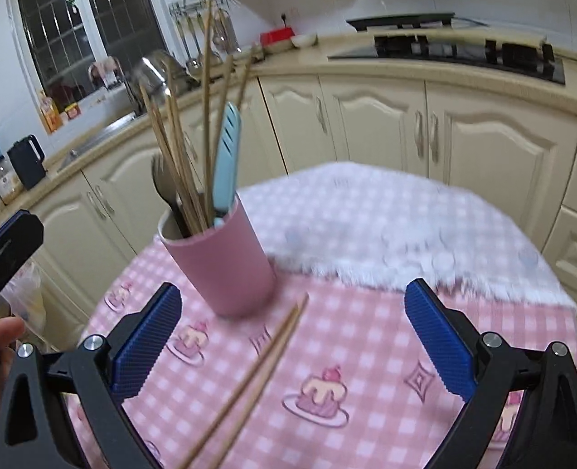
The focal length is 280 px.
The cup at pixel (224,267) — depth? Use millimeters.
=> 240
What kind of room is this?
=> A kitchen.
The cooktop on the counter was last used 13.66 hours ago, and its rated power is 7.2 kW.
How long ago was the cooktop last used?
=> The cooktop was last used 13.66 hours ago.
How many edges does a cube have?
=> Twelve edges.
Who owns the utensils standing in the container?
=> Can't tell from the photo.
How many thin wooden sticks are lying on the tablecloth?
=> There are two thin wooden sticks lying on the tablecloth.
